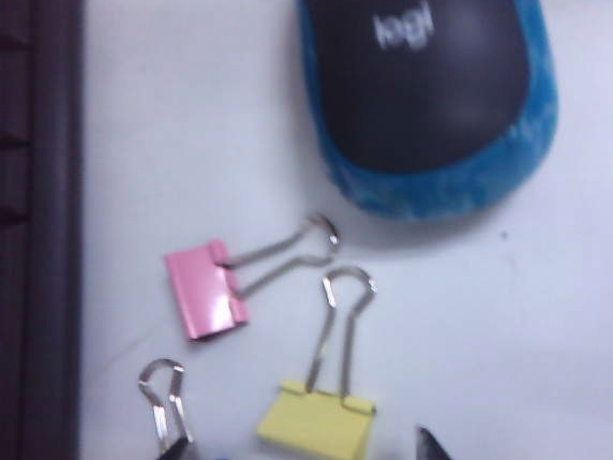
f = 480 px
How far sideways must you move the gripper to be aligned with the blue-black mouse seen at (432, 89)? 2.4 cm right
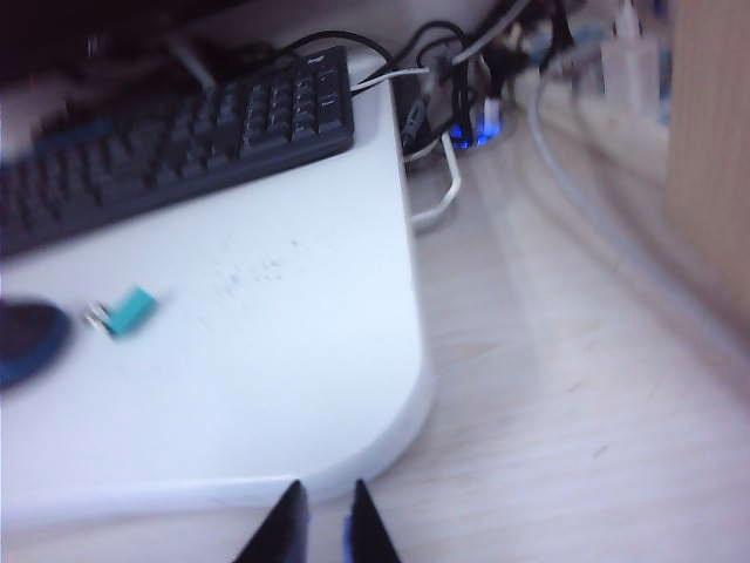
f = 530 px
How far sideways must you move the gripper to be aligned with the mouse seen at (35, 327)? 17.2 cm left
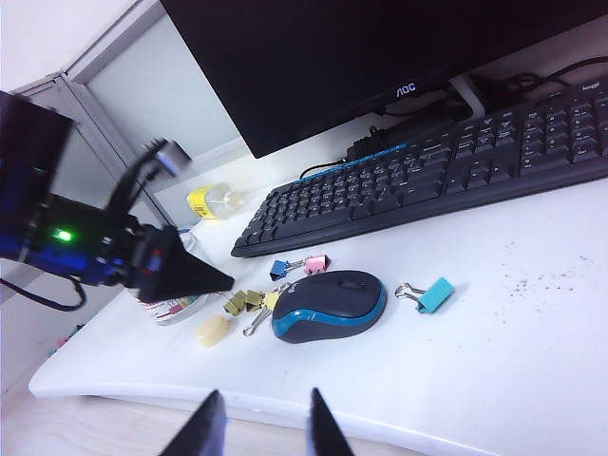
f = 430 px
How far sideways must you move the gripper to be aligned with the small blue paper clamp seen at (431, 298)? 8.9 cm right
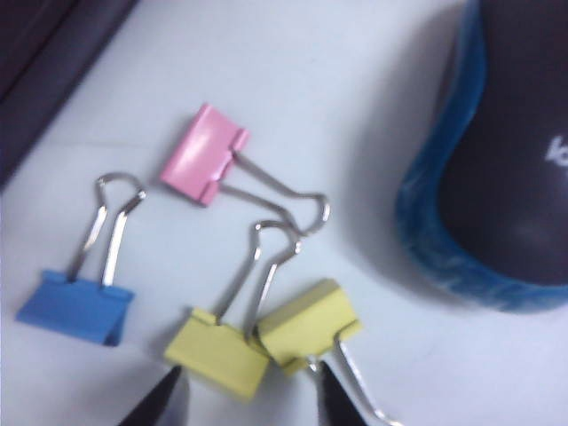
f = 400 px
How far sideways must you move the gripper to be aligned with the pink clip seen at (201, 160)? 1.7 cm left
